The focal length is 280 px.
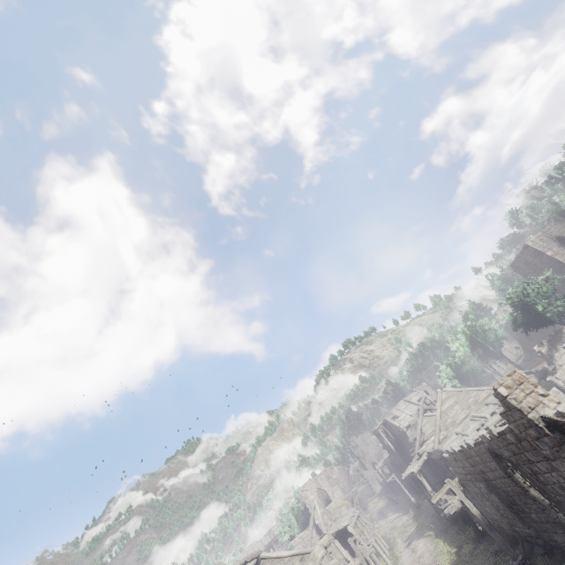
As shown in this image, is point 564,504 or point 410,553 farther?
point 410,553

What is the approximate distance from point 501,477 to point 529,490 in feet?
3.78

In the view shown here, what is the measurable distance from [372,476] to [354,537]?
5282 centimetres

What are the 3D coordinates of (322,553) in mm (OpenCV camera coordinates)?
(3261, 21970, 22938)

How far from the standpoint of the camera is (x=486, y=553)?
1784cm

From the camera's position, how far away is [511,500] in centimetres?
1445

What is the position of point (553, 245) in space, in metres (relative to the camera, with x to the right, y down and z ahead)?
(30.07, -4.06, 31.30)

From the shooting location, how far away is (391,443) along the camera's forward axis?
48.7 metres

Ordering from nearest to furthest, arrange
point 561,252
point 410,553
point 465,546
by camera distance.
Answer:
point 465,546 → point 410,553 → point 561,252

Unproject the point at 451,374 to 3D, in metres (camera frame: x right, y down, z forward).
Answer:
(23.00, 12.55, 38.44)

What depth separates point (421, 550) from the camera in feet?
85.4

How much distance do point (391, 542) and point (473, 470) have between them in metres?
30.4

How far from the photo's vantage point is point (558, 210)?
1340 inches

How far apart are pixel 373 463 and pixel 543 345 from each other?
64.4 metres

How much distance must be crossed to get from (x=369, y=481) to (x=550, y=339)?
2357 inches

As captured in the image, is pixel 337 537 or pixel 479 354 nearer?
pixel 337 537

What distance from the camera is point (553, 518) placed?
489 inches

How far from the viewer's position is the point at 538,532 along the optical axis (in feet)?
45.5

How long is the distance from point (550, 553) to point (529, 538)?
101cm

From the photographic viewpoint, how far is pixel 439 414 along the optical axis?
26.8 meters

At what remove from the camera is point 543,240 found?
105 ft

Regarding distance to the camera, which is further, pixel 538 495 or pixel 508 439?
pixel 538 495

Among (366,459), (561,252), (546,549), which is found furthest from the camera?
(366,459)
